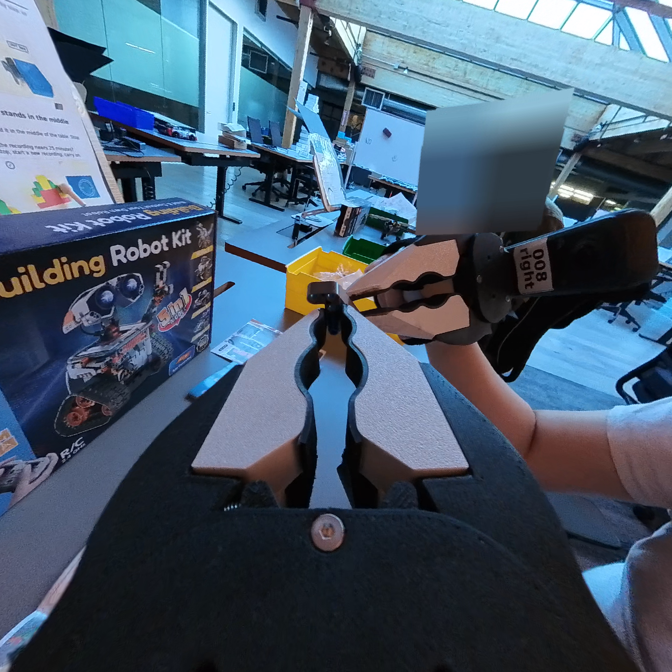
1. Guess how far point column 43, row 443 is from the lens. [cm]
25.3cm
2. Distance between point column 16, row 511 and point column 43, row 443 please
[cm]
6.1cm
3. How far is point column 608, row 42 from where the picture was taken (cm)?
470.2cm
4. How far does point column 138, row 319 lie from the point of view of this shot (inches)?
11.9in
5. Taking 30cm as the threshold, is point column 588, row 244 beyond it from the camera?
no
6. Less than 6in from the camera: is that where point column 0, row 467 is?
no
